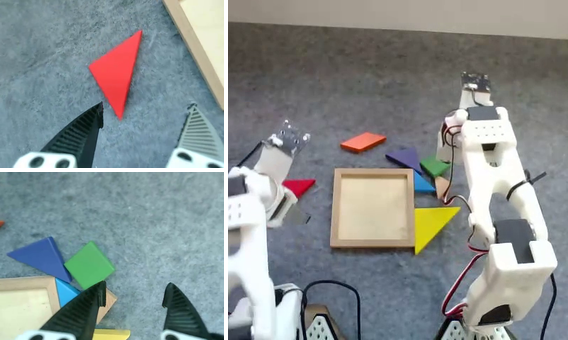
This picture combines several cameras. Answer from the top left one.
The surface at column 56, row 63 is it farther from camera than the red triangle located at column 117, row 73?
yes
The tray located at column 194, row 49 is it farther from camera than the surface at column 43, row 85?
no
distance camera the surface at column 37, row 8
0.183m
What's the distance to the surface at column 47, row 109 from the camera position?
0.204m
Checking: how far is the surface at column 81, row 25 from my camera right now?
0.174m
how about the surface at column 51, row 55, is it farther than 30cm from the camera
no
